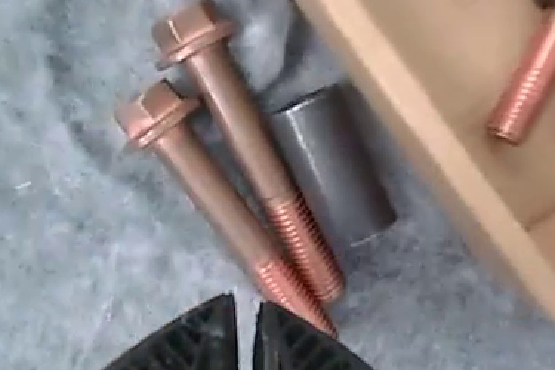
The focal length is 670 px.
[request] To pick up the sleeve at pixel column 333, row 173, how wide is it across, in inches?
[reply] 0.7 in
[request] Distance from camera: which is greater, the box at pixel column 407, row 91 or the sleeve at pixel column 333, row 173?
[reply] the sleeve
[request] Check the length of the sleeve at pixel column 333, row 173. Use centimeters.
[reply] 3.6 cm
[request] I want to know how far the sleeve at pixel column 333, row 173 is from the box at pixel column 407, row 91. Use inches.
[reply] 1.4 in
